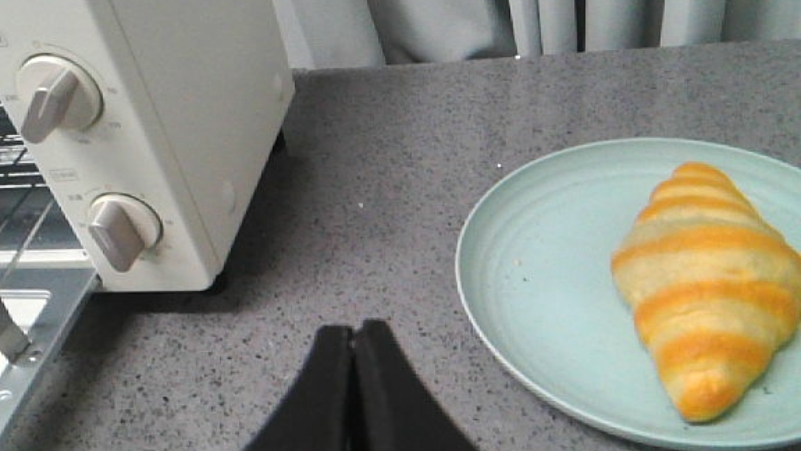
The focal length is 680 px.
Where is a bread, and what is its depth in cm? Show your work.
Position in the image: (705, 288)
Endpoints: (642, 345), (771, 226)
Size in pixels = √((771 - 642)² + (345 - 226)²) = 176 px
True size ≈ 7.8 cm
Distance from the camera = focal length · true size / size in pixels = 680 · 7.8 / 176 = 30.1 cm
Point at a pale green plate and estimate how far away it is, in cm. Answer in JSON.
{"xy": [552, 273], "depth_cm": 36.4}
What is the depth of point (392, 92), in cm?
55.3
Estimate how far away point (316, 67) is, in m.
0.614
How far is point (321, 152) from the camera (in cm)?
50.2
